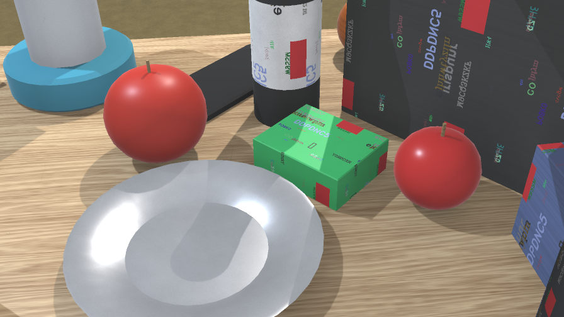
Query: Is the box @ [321, 155] more remote from the camera than the spot at pixel [417, 282]? Return a boolean.
Result: True
Query: From the camera, how far is the spot at pixel [77, 214] (centimeters)? Digits only.
Result: 45.3
Query: How much distance separates the camera from the plate @ [194, 244] (centimeters)? Digits only.
Result: 42.1
Query: What depth does the camera see the spot at pixel [295, 286] at (centimeters)? Digits only.
Result: 37.5
Query: For this image, is the camera closer to the spot at pixel [381, 9] or not, when compared with the spot at pixel [222, 298]? Return a boolean.
Result: False
Query: Could you estimate how far the spot at pixel [449, 82] is from the camera (centimeters)? Digits only.
Result: 46.4
